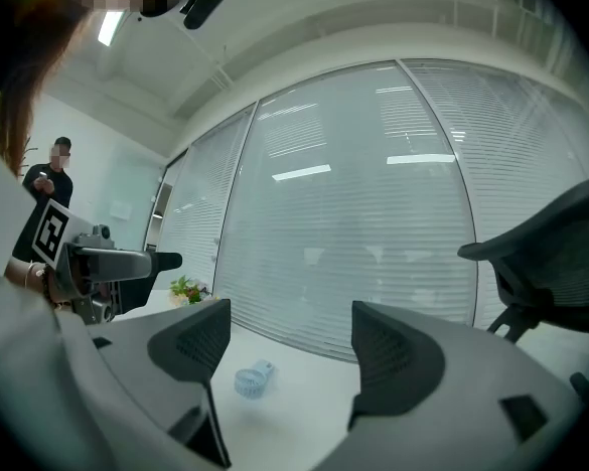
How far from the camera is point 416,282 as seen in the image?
383mm

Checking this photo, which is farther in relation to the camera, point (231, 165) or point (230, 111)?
point (230, 111)

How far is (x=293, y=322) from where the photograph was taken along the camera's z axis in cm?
52.6

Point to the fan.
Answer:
(253, 379)

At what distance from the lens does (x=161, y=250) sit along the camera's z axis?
117.7 cm

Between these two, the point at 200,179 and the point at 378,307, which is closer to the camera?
the point at 378,307

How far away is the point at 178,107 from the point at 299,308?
3.405 meters

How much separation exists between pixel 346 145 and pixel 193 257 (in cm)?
107.5

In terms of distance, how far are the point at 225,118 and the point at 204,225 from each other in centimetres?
115.1

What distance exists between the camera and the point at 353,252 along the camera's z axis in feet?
1.605

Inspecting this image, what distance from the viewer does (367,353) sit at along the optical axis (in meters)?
0.066

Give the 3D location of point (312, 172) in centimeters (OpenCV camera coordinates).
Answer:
(7.9, -27.0, 61.9)

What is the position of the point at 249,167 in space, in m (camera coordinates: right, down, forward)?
(-0.264, -0.397, 0.815)

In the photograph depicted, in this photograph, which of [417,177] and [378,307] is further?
[417,177]

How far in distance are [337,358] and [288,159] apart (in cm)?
84.8

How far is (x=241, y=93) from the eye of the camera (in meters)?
1.231

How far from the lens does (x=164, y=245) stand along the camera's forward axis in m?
1.164

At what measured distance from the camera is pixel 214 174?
0.992 meters
